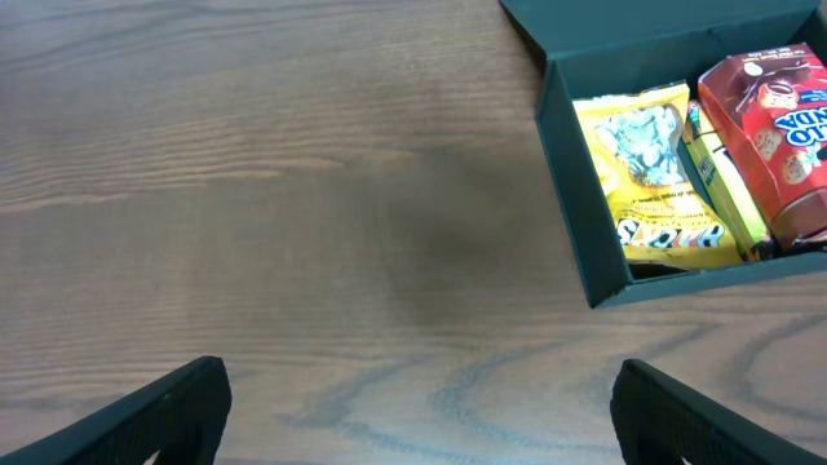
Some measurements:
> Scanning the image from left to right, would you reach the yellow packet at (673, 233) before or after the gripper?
after
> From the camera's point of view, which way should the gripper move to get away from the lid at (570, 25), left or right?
left
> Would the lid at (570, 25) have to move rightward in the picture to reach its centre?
no
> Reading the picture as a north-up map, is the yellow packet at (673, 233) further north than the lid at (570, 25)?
no
